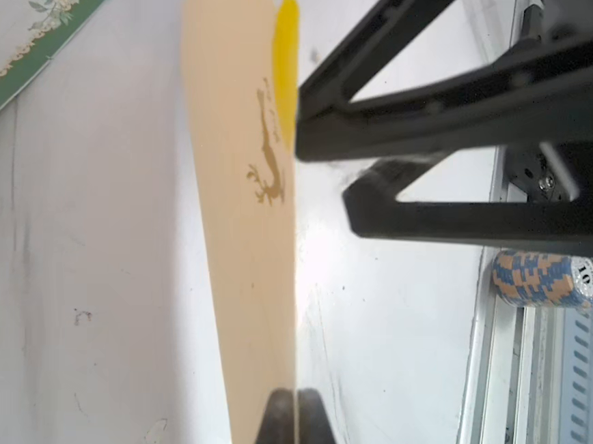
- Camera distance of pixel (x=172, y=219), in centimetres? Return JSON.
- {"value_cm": 24.5}
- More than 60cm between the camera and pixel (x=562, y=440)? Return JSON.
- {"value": false}
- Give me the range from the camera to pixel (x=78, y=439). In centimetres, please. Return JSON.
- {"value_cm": 21.1}
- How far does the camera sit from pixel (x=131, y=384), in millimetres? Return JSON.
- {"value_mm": 223}
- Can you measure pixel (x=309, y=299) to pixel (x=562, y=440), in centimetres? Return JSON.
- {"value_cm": 22.1}
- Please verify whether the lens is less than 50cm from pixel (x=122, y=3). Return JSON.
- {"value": true}
